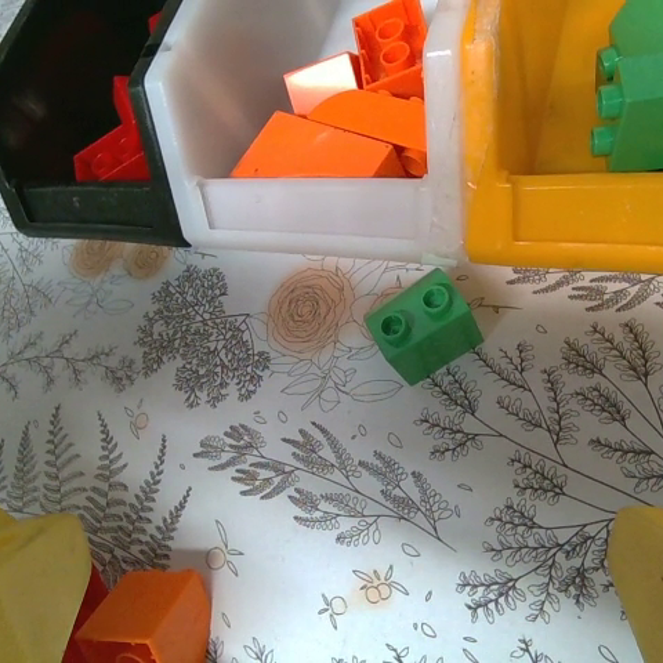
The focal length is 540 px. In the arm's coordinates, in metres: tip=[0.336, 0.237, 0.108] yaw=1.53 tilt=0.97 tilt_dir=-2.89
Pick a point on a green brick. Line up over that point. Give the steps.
Green brick: at (426, 328)
Spot straight below the gripper: (462, 564)
Gap right in the image: about 0.002 m
Gap up in the image: about 0.069 m
Image right, in the arm's axes = (cos(yaw), sin(yaw)) = (cos(1.53), sin(1.53)) = (0.041, 0.999)
Image up, in the arm's axes = (-sin(yaw), cos(yaw)) = (-0.999, 0.041)
Move = gap right * image right + gap up * image up = 0.002 * (0.041, 0.999) + 0.069 * (-0.999, 0.041) = (-0.069, 0.005) m
Target = tip + move = (0.336, 0.237) + (-0.069, 0.005) = (0.267, 0.242) m
Distance to move = sqrt((-0.069)^2 + 0.005^2) = 0.069 m
Lined up before moving (within 0.02 m)? 0.069 >= 0.02, so no
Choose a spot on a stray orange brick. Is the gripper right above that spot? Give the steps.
Stray orange brick: at (152, 620)
Spot straight below the gripper: (462, 564)
Gap right in the image: about -0.097 m
Gap up in the image: about -0.014 m
Image right, in the arm's axes = (cos(yaw), sin(yaw)) = (cos(1.53), sin(1.53)) = (0.041, 0.999)
Image up, in the arm's axes = (-sin(yaw), cos(yaw)) = (-0.999, 0.041)
Move = gap right * image right + gap up * image up = -0.097 * (0.041, 0.999) + (-0.014) * (-0.999, 0.041) = (0.010, -0.097) m
Target = tip + move = (0.336, 0.237) + (0.010, -0.097) = (0.346, 0.140) m
Distance to move = sqrt(0.010^2 + (-0.097)^2) = 0.098 m
Lined up (within 0.02 m)? 0.098 >= 0.02, so no
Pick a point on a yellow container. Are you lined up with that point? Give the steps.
Yellow container: at (546, 203)
Spot straight below the gripper: (462, 564)
Gap right in the image: about 0.045 m
Gap up in the image: about 0.094 m
Image right, in the arm's axes = (cos(yaw), sin(yaw)) = (cos(1.53), sin(1.53)) = (0.041, 0.999)
Image up, in the arm's axes = (-sin(yaw), cos(yaw)) = (-0.999, 0.041)
Move = gap right * image right + gap up * image up = 0.045 * (0.041, 0.999) + 0.094 * (-0.999, 0.041) = (-0.092, 0.049) m
Target = tip + move = (0.336, 0.237) + (-0.092, 0.049) = (0.244, 0.286) m
Distance to move = sqrt((-0.092)^2 + 0.049^2) = 0.104 m
Lined up (within 0.02 m)? 0.104 >= 0.02, so no
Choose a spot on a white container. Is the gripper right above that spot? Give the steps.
White container: at (214, 82)
Spot straight below the gripper: (462, 564)
Gap right in the image: about -0.066 m
Gap up in the image: about 0.181 m
Image right, in the arm's axes = (cos(yaw), sin(yaw)) = (cos(1.53), sin(1.53)) = (0.041, 0.999)
Image up, in the arm's axes = (-sin(yaw), cos(yaw)) = (-0.999, 0.041)
Move = gap right * image right + gap up * image up = -0.066 * (0.041, 0.999) + 0.181 * (-0.999, 0.041) = (-0.184, -0.059) m
Target = tip + move = (0.336, 0.237) + (-0.184, -0.059) = (0.152, 0.178) m
Distance to move = sqrt((-0.184)^2 + (-0.059)^2) = 0.193 m
Lined up (within 0.02 m)? 0.193 >= 0.02, so no
